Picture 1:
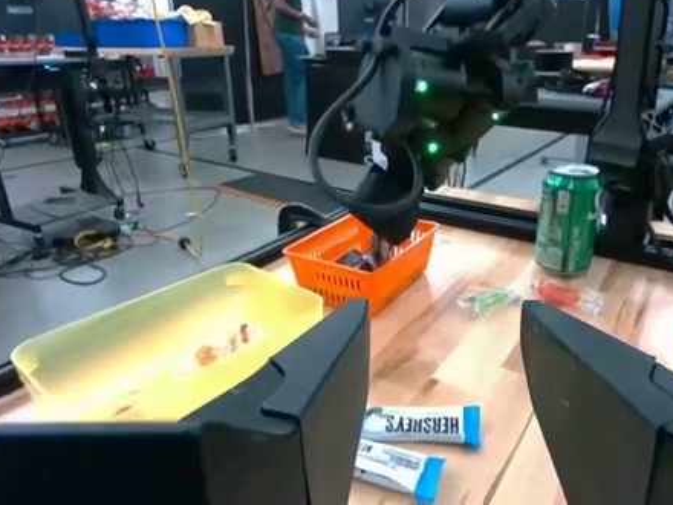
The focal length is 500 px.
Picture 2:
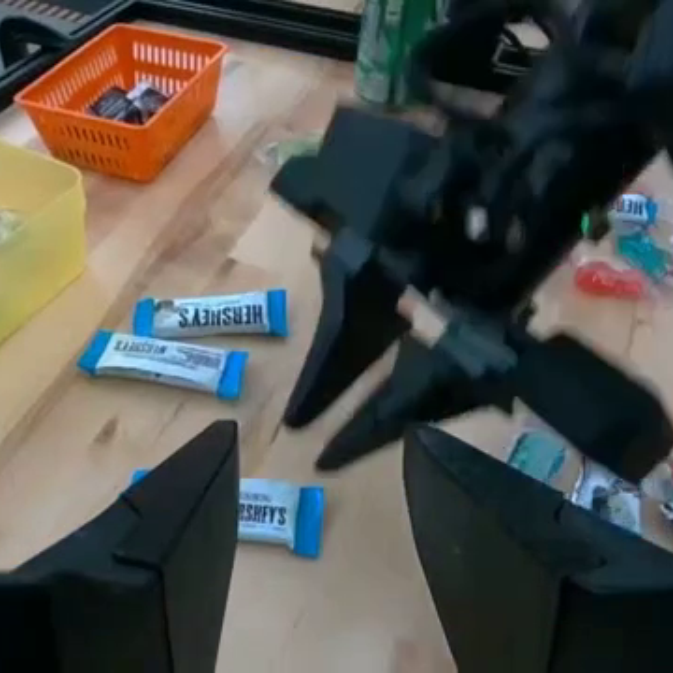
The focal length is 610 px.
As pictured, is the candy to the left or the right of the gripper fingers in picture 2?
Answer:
left
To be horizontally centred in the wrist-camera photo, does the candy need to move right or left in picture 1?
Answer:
left
